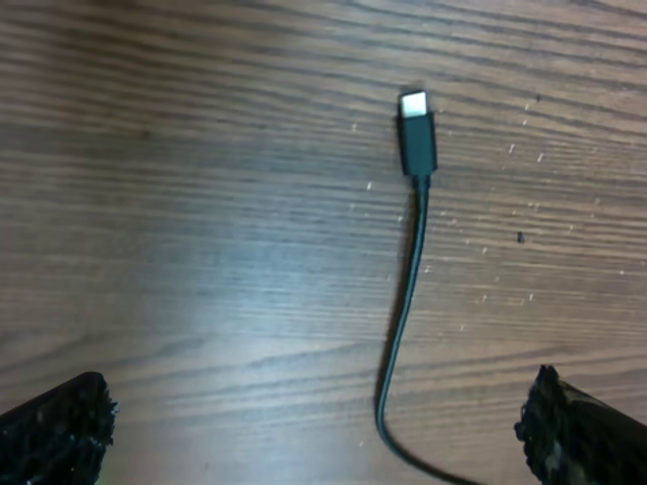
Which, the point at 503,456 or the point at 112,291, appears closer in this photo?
the point at 112,291

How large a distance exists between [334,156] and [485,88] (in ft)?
0.182

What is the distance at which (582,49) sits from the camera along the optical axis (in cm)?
14.2

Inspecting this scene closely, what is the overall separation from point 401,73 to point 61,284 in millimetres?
150

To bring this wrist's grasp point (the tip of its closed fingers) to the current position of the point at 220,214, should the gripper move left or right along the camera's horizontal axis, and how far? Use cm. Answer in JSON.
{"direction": "left", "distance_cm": 3.8}

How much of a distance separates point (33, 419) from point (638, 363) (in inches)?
10.67

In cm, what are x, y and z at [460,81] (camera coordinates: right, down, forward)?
(4.5, -5.3, 14.4)

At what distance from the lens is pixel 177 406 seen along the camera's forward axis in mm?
217

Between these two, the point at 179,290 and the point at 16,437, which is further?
the point at 179,290

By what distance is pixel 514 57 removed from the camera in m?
0.141

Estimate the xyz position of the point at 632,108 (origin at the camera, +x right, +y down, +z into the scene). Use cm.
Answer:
(11.0, -4.8, 15.4)

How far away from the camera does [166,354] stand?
19.8 centimetres

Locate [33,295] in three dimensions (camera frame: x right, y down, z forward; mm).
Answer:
(-116, 21, 174)

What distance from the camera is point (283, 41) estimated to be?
5.23 inches

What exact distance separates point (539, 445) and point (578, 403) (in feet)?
0.063

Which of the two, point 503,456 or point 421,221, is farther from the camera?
point 503,456

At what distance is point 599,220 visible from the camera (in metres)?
0.179

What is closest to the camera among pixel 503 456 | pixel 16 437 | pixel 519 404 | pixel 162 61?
pixel 16 437

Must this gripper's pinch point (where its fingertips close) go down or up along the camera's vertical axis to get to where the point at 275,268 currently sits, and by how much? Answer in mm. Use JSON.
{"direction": "up", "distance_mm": 23}

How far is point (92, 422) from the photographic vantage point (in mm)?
88

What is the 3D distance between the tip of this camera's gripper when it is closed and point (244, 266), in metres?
0.090

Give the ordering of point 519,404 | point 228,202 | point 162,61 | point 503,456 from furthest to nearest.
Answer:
point 503,456 → point 519,404 → point 228,202 → point 162,61

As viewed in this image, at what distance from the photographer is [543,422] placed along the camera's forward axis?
9.2 cm

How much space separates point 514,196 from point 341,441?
0.162 meters

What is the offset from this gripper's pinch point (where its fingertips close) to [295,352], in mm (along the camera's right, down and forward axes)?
(-12, 17, 109)

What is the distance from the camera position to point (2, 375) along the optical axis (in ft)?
0.641

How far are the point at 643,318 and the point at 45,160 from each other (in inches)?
10.56
